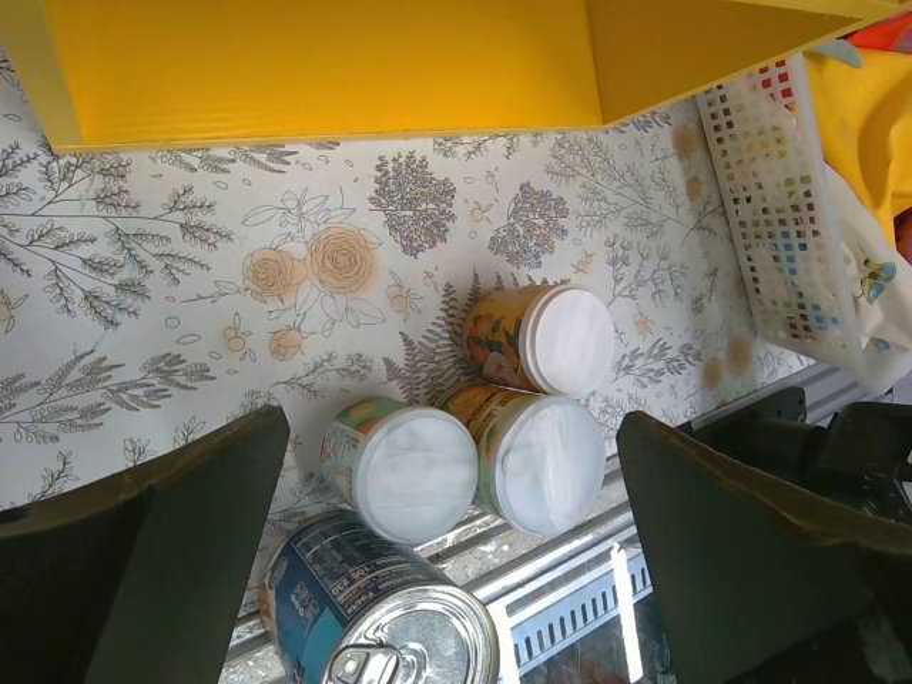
Distance from the claw tips to the fruit-pictured orange small can @ (536, 338) is estimated at 16cm.
With respect to the fingers, the white basket @ (758, 117) is located on the right.
Ignoring sideways offset, the white basket @ (758, 117) is ahead of the fingertips along the approach axis by 32cm.
Distance from the claw tips to the tall can @ (356, 609) is estimated at 12cm.
